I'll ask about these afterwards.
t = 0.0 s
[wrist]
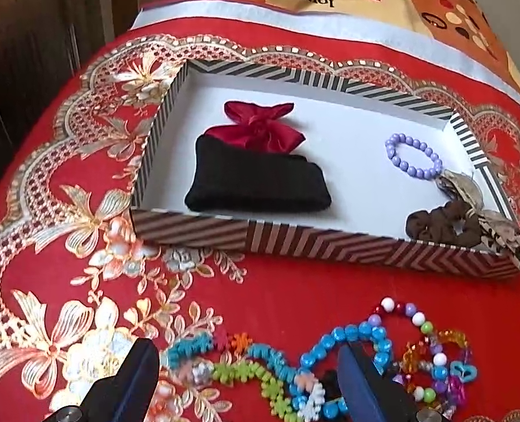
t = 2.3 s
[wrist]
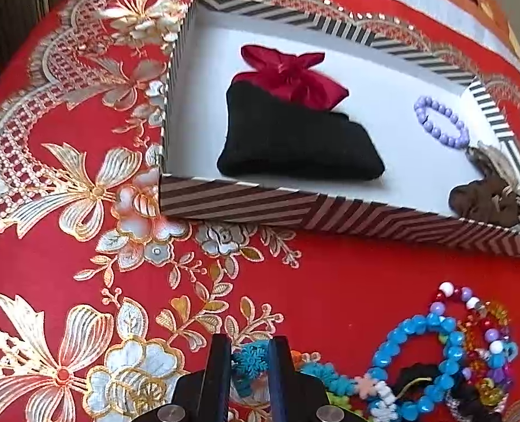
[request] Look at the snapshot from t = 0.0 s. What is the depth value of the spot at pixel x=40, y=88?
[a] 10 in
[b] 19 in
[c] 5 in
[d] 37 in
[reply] [b] 19 in
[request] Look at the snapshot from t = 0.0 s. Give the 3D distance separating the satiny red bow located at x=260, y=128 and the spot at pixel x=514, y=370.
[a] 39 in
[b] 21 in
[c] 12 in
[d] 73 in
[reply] [c] 12 in
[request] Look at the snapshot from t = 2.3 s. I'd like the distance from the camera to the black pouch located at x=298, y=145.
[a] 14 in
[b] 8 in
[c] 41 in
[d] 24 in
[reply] [b] 8 in
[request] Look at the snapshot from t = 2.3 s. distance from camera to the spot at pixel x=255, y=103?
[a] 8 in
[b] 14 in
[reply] [a] 8 in
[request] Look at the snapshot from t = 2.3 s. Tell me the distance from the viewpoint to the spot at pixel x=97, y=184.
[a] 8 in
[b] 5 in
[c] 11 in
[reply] [a] 8 in
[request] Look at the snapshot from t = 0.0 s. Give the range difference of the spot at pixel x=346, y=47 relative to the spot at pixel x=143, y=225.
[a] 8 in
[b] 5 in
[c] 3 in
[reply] [a] 8 in
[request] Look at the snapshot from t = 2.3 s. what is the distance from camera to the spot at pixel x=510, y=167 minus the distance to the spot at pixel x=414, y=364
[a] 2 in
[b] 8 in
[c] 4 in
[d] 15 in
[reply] [c] 4 in
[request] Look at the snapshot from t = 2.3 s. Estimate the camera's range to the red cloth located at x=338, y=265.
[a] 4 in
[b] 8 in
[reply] [b] 8 in
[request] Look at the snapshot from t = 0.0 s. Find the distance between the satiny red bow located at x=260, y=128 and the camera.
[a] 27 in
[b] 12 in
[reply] [b] 12 in
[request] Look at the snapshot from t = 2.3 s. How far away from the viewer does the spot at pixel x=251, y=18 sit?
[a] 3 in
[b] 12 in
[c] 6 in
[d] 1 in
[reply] [b] 12 in
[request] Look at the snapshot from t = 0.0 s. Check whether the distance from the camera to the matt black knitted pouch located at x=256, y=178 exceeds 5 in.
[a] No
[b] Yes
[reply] [b] Yes
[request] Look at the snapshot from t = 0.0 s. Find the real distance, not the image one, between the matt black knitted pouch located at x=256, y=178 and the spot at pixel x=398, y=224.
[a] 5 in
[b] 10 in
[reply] [a] 5 in
